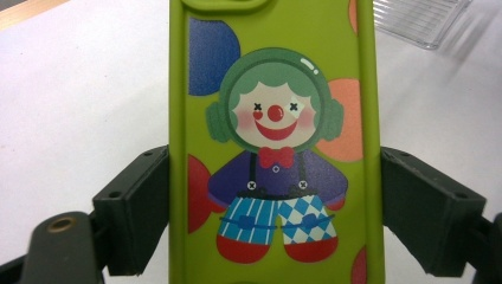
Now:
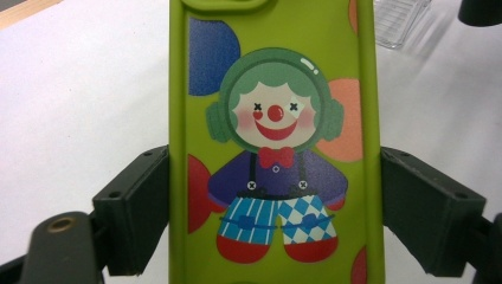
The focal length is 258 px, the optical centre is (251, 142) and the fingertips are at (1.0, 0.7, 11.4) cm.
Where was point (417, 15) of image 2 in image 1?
[457, 16]
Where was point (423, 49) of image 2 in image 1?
[459, 50]
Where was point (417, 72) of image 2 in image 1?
[453, 73]
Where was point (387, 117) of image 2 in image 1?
[423, 119]
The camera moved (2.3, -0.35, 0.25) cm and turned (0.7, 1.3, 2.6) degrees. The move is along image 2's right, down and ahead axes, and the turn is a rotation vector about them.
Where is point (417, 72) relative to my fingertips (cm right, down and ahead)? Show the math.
Same point in image 1: (453, 73)
Lens distortion: small
Corrected for the turn = (453, 73) rotated by (-0.7, -1.3, -2.6) degrees = (440, 69)
Disparity in x = 440 − 417 = 23 px
Pixels from centre = 440 − 251 = 189 px
Depth = (focal length × move right − pixels from centre × move ahead) / disparity = (258 × 2.3 − 189 × 0.25) / 23 = (593.4 − 47.25) / 23 = 546.15 / 23 = 23.7 cm
Right of the camera ≈ 15.4 cm
Down from the camera ≈ -6.5 cm
From the fingertips = (right, down, depth) − fingertips = (15.4, -6.5, 23.7) − (1.0, 0.7, 11.4) = (14.4, -7.2, 12.3) cm
Between the fingers? no
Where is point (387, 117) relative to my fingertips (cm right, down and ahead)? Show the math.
Same point in image 1: (423, 119)
Lens distortion: small
Corrected for the turn = (423, 119) rotated by (-0.7, -1.3, -2.6) degrees = (413, 115)
Disparity in x = 413 − 387 = 26 px
Pixels from centre = 413 − 251 = 162 px
Depth = (focal length × move right − pixels from centre × move ahead) / disparity = (258 × 2.3 − 162 × 0.25) / 26 = (593.4 − 40.5) / 26 = 552.9 / 26 = 21.3 cm
Right of the camera = (x − centre x) × depth / focal length = (387 − 251) × 21.3 / 258 = 11.2 cm
Down from the camera = (y − centre y) × depth / focal length = (117 − 142) × 21.3 / 258 = -2.1 cm
From the fingertips = (right, down, depth) − fingertips = (11.2, -2.1, 21.3) − (1.0, 0.7, 11.4) = (10.2, -2.8, 9.9) cm
Between the fingers? no
